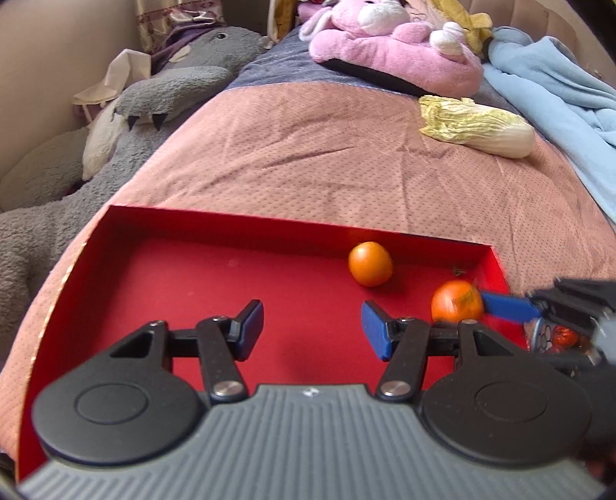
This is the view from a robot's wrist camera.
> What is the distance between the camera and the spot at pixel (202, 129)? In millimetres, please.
324 millimetres or so.
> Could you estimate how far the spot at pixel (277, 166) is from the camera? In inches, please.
11.3 inches, roughly.
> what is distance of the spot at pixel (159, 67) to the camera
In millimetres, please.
Approximately 890 millimetres.
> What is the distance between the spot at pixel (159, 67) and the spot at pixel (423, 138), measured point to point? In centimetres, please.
Somewhere around 108.5 centimetres.
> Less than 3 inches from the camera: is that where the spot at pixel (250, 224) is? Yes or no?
No
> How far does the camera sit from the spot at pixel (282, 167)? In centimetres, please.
It's 28.7 centimetres away.
